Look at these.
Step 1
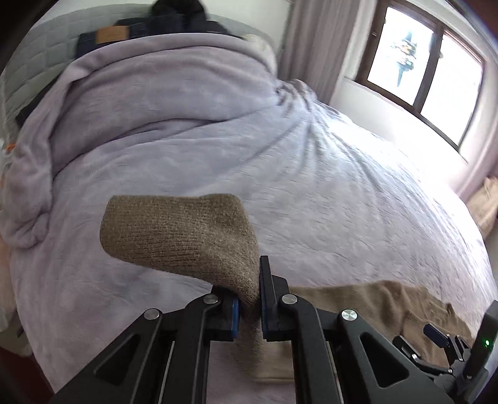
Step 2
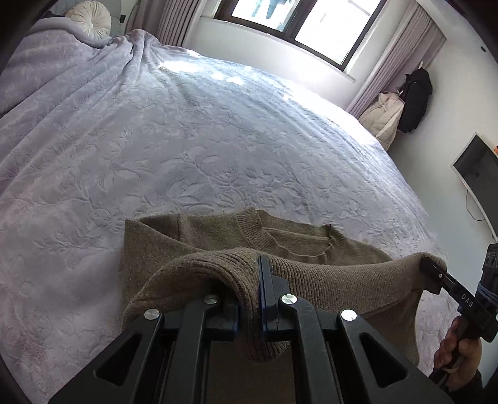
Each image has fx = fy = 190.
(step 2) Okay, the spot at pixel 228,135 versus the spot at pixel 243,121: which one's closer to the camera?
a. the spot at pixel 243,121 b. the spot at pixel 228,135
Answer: b.
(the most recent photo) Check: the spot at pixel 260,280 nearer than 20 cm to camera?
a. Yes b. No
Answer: a.
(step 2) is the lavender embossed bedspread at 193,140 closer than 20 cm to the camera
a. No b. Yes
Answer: a.
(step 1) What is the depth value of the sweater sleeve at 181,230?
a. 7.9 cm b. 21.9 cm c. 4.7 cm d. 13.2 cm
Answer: a.
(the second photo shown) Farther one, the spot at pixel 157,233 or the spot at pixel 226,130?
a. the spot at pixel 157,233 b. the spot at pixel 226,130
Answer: b.
